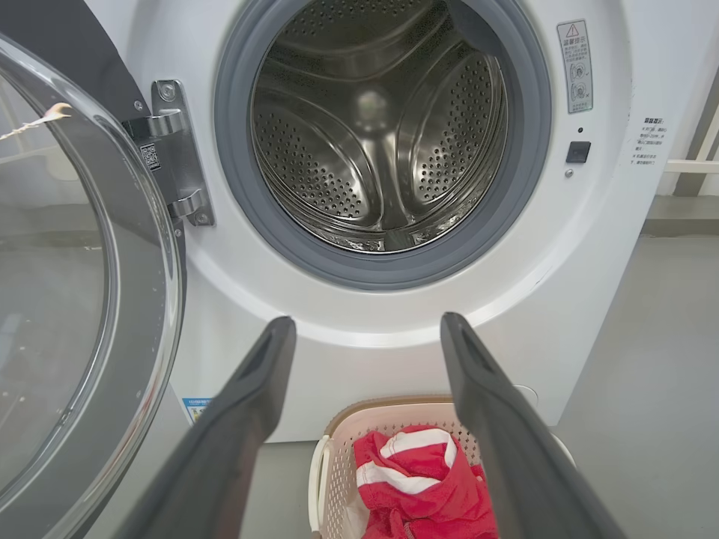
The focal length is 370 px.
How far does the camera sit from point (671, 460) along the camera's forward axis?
1.917ft

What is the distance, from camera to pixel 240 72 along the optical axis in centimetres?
35.3

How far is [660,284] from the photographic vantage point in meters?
1.060

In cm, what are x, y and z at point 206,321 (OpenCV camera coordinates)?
(-18.9, 6.5, 45.8)

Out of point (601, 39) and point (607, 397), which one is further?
point (607, 397)

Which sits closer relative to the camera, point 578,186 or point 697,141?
point 578,186

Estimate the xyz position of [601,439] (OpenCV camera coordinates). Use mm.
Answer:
(445, 312, 618)

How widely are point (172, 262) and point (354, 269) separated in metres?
0.225

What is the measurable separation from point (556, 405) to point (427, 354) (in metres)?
0.236

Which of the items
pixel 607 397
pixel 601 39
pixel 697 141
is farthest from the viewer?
pixel 697 141

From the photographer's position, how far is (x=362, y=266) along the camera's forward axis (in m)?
0.468

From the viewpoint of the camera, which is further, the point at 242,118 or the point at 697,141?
the point at 697,141

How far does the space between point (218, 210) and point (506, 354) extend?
1.355 feet

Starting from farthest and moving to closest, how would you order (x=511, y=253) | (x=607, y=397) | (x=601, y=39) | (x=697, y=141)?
(x=697, y=141)
(x=607, y=397)
(x=511, y=253)
(x=601, y=39)

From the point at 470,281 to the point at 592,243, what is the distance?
0.478 feet

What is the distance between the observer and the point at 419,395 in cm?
53.2

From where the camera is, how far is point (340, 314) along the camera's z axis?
0.498 metres

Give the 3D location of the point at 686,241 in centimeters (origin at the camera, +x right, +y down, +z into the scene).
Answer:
(118.5, -10.5, 122.2)

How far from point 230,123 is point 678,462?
88.2cm

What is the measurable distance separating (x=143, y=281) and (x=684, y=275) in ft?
4.895

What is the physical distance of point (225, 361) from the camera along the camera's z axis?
1.583 feet

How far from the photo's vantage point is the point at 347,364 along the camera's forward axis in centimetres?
52.7

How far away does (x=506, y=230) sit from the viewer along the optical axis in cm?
42.9
